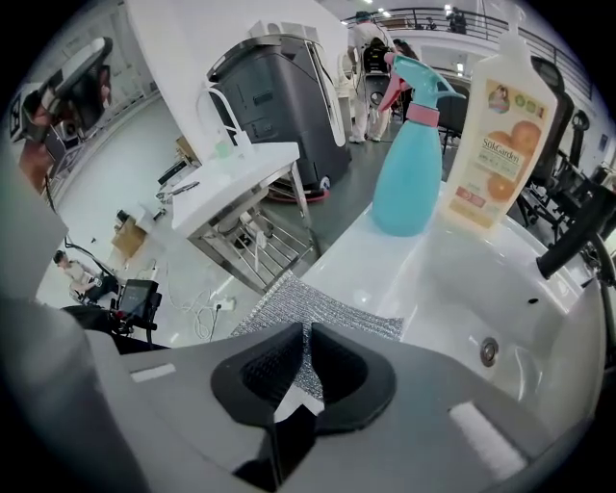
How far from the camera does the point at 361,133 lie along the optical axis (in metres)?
1.615

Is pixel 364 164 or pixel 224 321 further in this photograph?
pixel 364 164

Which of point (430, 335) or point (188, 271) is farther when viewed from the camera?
point (188, 271)

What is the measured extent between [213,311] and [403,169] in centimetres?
142.5

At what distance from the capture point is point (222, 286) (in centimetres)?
117.1

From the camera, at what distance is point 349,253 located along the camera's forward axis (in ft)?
0.603

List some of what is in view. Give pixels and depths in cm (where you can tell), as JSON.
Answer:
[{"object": "scrubber", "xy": [317, 302]}, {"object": "sink", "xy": [371, 253], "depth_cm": 17.8}, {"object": "tap", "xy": [577, 245]}]

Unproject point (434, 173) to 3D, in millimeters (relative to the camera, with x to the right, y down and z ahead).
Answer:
(132, -81, 112)

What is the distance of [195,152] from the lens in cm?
75.0

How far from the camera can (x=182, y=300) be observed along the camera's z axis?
115.9 centimetres

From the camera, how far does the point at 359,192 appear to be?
3.313 feet

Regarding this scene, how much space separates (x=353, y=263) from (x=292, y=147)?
483 millimetres

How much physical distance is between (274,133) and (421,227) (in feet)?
2.968

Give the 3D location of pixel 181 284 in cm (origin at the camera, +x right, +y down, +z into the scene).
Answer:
(-138.8, 36.6, 127.4)

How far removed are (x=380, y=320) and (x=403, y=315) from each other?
39 millimetres

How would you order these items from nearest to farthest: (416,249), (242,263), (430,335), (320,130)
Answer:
(430,335) → (416,249) → (320,130) → (242,263)

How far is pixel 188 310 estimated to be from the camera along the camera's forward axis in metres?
1.092

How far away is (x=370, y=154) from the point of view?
137.3 cm
